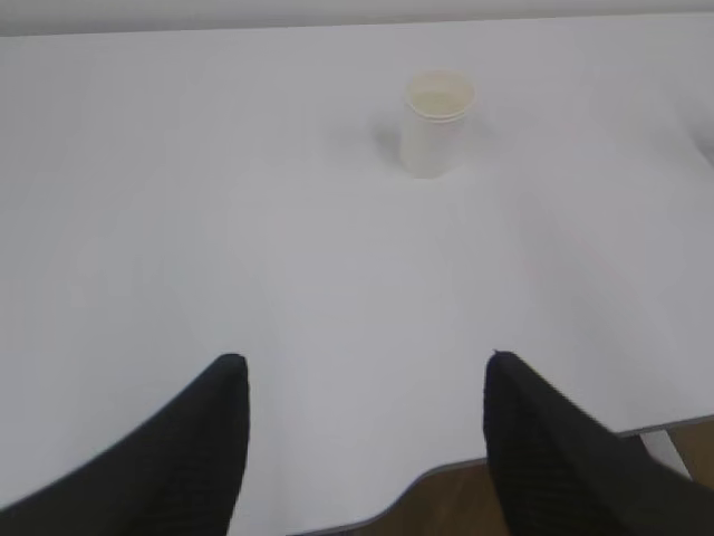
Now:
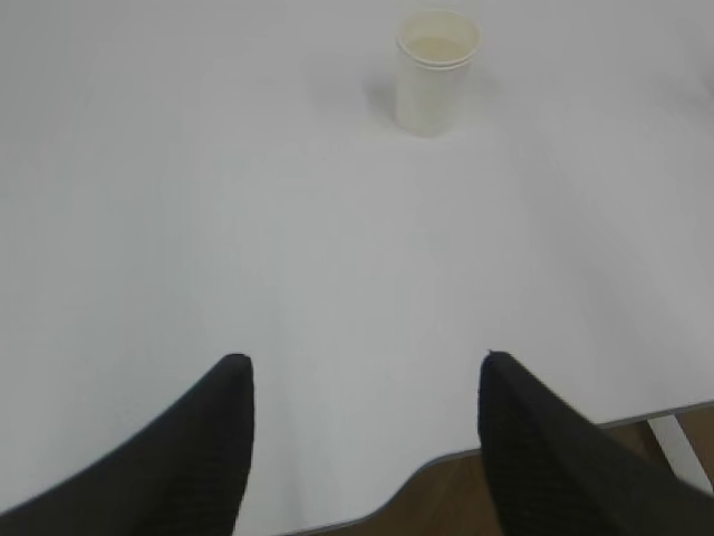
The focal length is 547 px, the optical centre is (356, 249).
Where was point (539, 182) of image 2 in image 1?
[530, 221]
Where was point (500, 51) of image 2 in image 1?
[495, 103]
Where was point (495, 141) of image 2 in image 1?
[491, 184]
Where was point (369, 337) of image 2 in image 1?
[376, 359]
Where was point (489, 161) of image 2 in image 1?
[484, 202]
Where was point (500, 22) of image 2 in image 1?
[495, 77]
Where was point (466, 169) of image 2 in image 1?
[464, 209]
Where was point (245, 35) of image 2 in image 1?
[266, 87]
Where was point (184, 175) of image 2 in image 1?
[211, 213]
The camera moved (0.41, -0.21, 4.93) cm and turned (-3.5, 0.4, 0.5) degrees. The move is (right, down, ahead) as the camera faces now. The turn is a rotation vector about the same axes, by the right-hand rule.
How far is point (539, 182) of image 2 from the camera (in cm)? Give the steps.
Same point in image 1: (530, 221)
Lens distortion: small
Corrected for the turn = (530, 221) rotated by (3.5, -0.4, -0.5) degrees = (526, 186)
Parallax in x = 526 - 539 = -13 px
Pixels from centre = 526 - 356 = 170 px
Depth = (focal length * move right - pixels from centre * move ahead) / parallax = (547 * 0.41 - 170 * 4.93) / (-13) = (224.27 - 838.1) / (-13) = -613.83 / (-13) = 47.2 cm
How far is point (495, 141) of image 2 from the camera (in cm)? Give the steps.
Same point in image 1: (491, 184)
Lens distortion: small
Corrected for the turn = (491, 184) rotated by (3.5, -0.4, -0.5) degrees = (487, 149)
Parallax in x = 487 - 495 = -8 px, too small to triangulate
Depth ~ 50.4 cm
